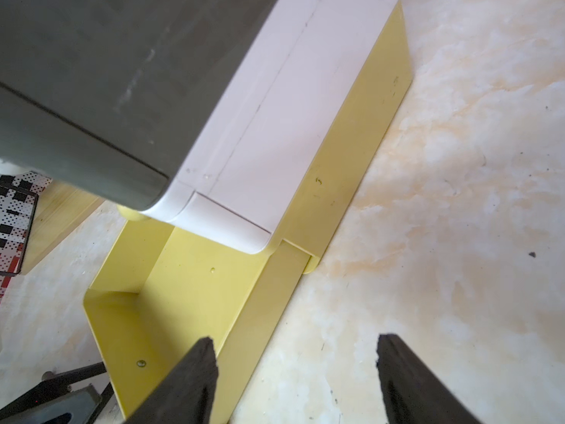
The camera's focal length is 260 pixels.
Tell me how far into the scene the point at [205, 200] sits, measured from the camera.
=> 0.117 meters
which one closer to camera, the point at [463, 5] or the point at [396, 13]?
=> the point at [396, 13]
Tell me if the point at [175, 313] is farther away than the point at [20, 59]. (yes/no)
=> yes
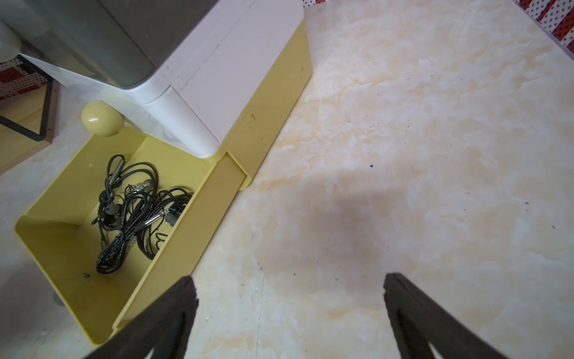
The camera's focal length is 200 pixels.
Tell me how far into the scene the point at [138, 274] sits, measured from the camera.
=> 0.229 meters
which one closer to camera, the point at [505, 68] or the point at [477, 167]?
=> the point at [477, 167]
